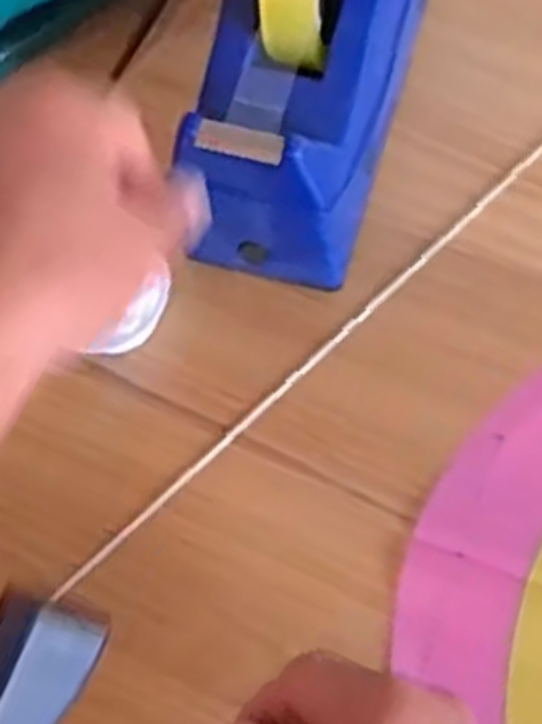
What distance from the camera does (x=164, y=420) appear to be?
0.45m

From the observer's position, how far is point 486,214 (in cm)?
46.9

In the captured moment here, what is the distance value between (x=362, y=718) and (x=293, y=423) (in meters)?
0.16

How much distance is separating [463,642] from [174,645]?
0.11 m

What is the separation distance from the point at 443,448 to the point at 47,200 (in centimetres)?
20.4

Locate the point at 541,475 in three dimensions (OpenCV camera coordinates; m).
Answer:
(0.107, 0.045, 0.426)

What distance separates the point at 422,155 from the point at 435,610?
0.20 m

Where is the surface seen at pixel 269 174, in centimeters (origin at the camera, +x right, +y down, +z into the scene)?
(0.0, -6.7, 38.8)

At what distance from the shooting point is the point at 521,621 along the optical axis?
0.41 meters

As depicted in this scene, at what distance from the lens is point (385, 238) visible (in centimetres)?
46.7

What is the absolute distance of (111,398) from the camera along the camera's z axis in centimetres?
45.9

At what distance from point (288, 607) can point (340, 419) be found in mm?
75

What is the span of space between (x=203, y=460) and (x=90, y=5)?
0.771ft

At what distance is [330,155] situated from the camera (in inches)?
16.03

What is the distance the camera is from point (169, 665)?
417 millimetres

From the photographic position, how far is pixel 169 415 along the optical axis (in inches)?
17.82

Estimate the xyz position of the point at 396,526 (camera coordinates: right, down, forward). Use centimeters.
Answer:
(4.9, 6.3, 42.5)

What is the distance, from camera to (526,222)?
1.528 feet
